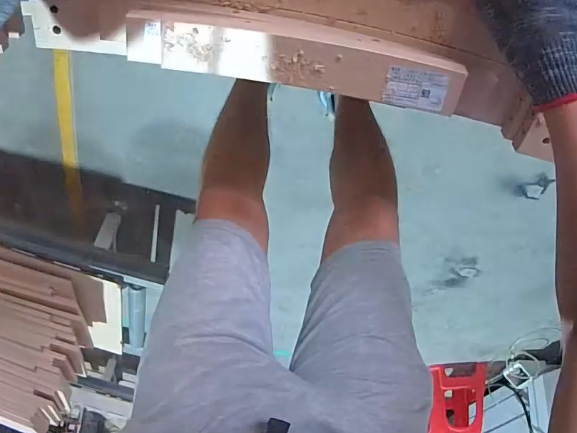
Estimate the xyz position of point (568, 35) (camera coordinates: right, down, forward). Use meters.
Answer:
(0.245, -0.142, 0.293)

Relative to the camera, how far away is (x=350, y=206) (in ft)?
2.361

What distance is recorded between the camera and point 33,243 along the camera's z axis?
1322mm

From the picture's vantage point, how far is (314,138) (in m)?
1.270

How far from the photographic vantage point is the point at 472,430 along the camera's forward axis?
189.4cm

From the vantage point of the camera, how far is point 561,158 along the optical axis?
0.334 meters

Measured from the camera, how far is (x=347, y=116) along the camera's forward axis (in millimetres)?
862

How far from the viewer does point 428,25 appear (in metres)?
0.403

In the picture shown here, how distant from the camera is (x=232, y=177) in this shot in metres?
0.731

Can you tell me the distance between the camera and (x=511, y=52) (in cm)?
32.9
